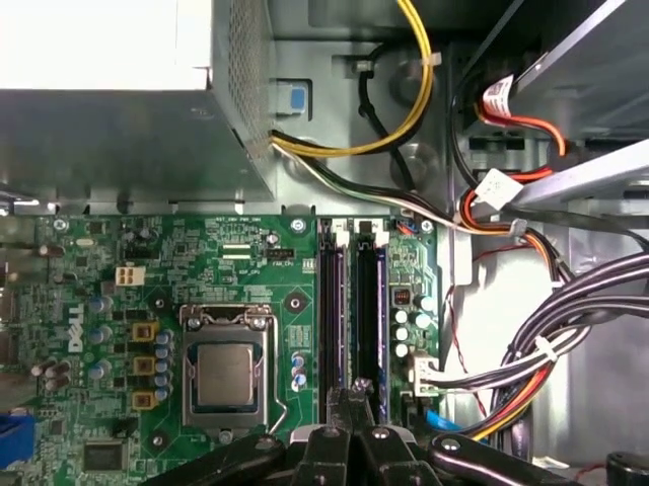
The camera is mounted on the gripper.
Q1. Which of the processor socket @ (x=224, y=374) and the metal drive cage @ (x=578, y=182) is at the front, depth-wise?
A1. The metal drive cage.

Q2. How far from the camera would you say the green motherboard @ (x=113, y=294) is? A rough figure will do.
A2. 22 centimetres.

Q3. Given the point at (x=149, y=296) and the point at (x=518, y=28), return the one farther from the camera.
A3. The point at (x=149, y=296).

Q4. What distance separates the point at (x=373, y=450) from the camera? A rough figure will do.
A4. 10 centimetres.

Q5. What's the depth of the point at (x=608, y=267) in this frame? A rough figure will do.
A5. 17 centimetres.

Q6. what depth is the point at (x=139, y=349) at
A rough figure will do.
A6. 22 centimetres.

